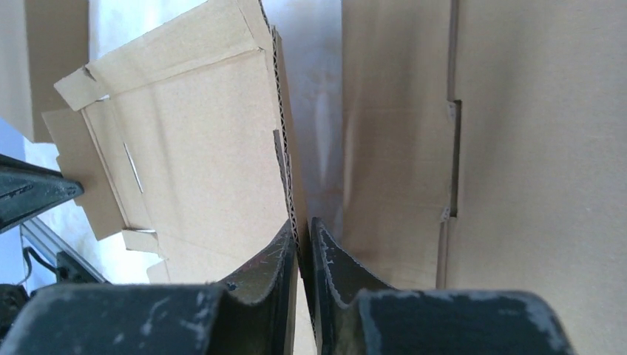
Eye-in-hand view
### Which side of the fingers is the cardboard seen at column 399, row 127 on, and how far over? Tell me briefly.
About 4.9 centimetres to the right.

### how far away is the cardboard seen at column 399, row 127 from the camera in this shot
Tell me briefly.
Maybe 16.7 centimetres.

